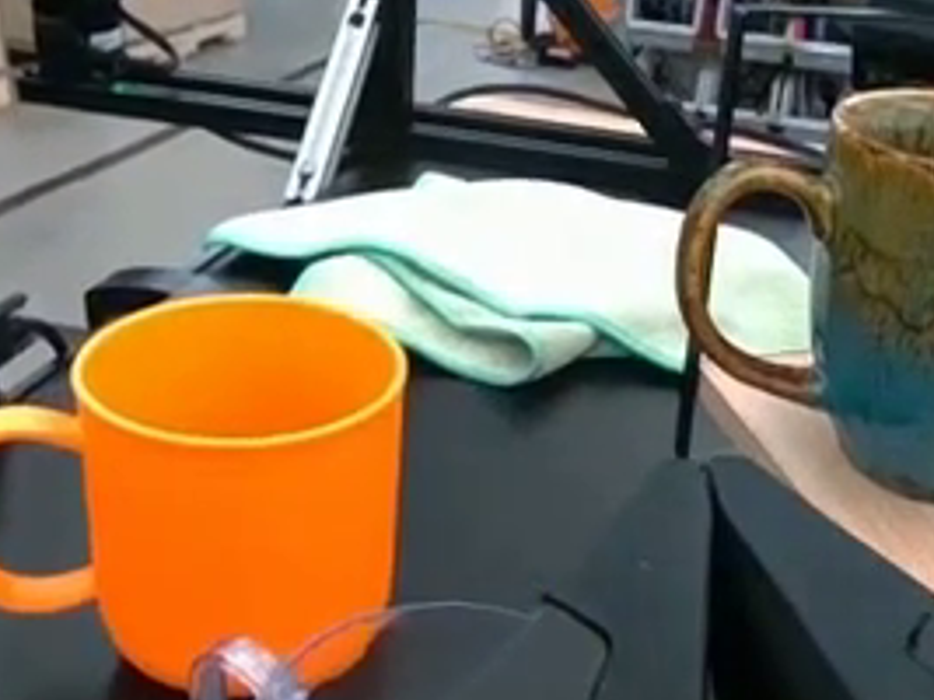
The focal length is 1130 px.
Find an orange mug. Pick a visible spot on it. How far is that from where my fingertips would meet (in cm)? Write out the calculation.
Where the fingertips would meet: at (697, 504), depth ≈ 10.9 cm
Orange mug: at (260, 446), depth ≈ 27.6 cm
Forward = object depth - fingertip depth = 27.6 - 10.9 = 16.7 cm
Right of the fingertips ≈ -9.0 cm
Down from the fingertips ≈ 1.4 cm
Straight-line distance = √(forward² + right² + down²) = √(16.7² + (-9.0)² + 1.4²) = 19.0 cm
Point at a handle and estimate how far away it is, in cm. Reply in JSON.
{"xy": [19, 425], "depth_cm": 28.9}
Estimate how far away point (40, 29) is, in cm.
82.1
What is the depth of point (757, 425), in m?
0.392
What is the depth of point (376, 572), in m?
0.328
